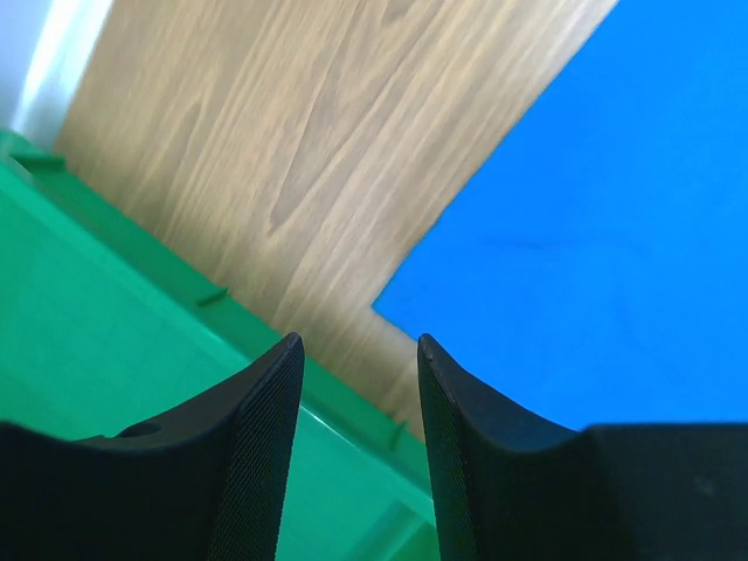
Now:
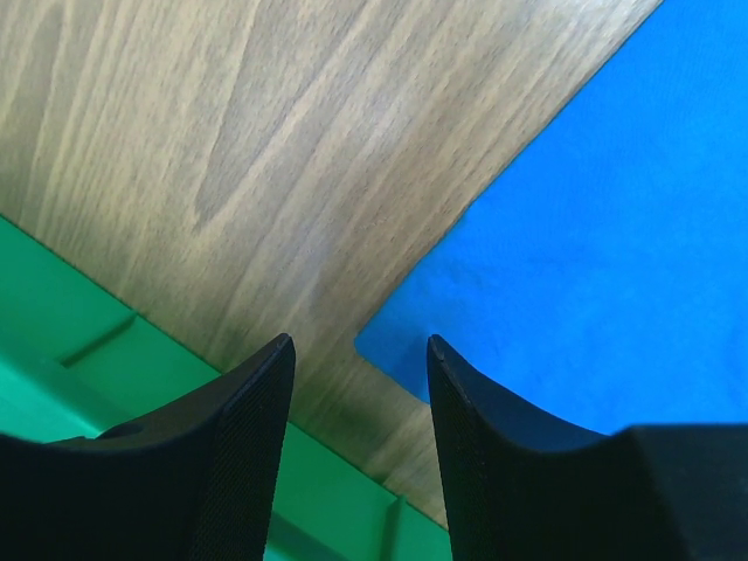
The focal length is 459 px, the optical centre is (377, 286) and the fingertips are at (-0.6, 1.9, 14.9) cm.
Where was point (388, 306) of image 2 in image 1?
[394, 280]
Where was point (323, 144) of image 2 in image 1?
[352, 177]
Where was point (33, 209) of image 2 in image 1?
[164, 224]
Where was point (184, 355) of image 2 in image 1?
[255, 323]
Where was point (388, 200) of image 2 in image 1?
[392, 210]
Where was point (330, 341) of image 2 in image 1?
[355, 308]
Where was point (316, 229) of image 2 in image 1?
[347, 231]
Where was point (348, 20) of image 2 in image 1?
[368, 105]
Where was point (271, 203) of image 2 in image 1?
[319, 215]
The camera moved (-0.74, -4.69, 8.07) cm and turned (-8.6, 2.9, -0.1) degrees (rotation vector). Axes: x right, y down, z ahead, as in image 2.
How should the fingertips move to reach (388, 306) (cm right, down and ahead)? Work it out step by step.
Same point in image 1: (394, 280)
Lens distortion: small
Corrected for the turn = (394, 280) rotated by (8.6, -2.9, 0.1) degrees = (371, 210)
Disparity in y = 210 - 306 = -96 px
Pixels from centre = 210 - 286 = -76 px
Depth = (focal length · move down - pixels from centre · move ahead) / disparity = (459 · (-4.69) - (-76) · 8.07) / (-96) = (-2152.71 - (-613.32)) / (-96) = -1539.39 / (-96) = 16.0 cm
Right of the camera = (x - centre x) · depth / focal length = (388 - 377) · 16.0 / 459 = 0.4 cm
Down from the camera = (y - centre y) · depth / focal length = (306 - 286) · 16.0 / 459 = 0.7 cm
Offset = (right, down, depth) - fingertips = (0.4, 0.7, 16.0) - (-0.6, 1.9, 14.9) = (1.0, -1.2, 1.1) cm
Would closing now pinch that exact spot? no
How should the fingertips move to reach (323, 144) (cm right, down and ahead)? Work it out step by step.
Same point in image 1: (352, 177)
Lens distortion: small
Corrected for the turn = (352, 177) rotated by (8.6, -2.9, 0.1) degrees = (327, 100)
Disparity in y = 100 - 144 = -44 px
Pixels from centre = 100 - 286 = -186 px
Depth = (focal length · move down - pixels from centre · move ahead) / disparity = (459 · (-4.69) - (-186) · 8.07) / (-44) = (-2152.71 - (-1501.02)) / (-44) = -651.69 / (-44) = 14.8 cm
Right of the camera = (x - centre x) · depth / focal length = (323 - 377) · 14.8 / 459 = -1.7 cm
Down from the camera = (y - centre y) · depth / focal length = (144 - 286) · 14.8 / 459 = -4.6 cm
Offset = (right, down, depth) - fingertips = (-1.7, -4.6, 14.8) - (-0.6, 1.9, 14.9) = (-1.1, -6.5, -0.1) cm
Would closing now pinch that exact spot? no
